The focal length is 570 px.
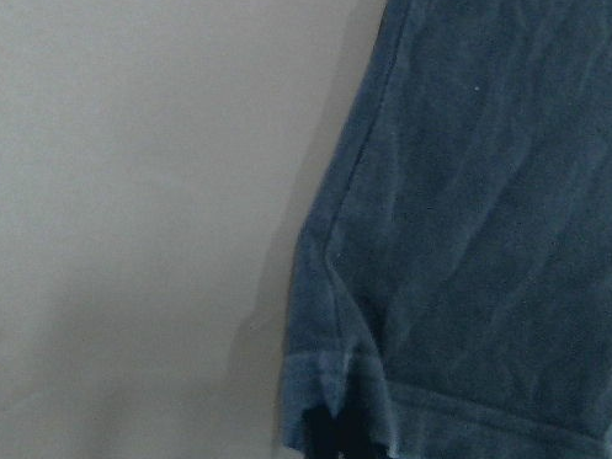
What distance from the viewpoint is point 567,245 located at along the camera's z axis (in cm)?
22.6

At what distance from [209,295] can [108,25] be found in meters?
0.079

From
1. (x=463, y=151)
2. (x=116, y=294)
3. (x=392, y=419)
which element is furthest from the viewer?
(x=463, y=151)

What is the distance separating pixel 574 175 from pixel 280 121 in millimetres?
128

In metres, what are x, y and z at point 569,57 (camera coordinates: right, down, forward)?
(0.108, -0.071, 0.238)

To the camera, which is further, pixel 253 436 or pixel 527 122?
pixel 527 122

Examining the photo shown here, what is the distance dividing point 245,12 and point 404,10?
0.190 ft

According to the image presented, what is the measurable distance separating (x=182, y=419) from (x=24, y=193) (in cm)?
7.2

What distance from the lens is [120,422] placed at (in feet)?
0.482

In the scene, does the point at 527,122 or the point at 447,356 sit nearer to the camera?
the point at 447,356

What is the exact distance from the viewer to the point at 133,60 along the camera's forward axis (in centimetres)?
15.7

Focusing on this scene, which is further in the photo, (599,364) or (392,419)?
(599,364)

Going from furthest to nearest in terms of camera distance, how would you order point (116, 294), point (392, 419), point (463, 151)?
point (463, 151), point (392, 419), point (116, 294)

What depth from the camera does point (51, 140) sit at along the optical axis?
0.474ft

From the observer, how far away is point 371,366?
16.8 centimetres

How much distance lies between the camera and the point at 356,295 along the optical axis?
0.178 metres

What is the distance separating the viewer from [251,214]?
0.168 meters

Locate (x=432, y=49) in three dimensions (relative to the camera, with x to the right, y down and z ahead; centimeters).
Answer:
(4.4, -6.3, 20.3)

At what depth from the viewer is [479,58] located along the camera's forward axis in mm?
214

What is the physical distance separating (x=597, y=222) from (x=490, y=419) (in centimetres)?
9.5

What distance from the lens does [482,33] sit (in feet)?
0.706

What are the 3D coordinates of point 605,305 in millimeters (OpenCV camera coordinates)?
(119, 30, 230)
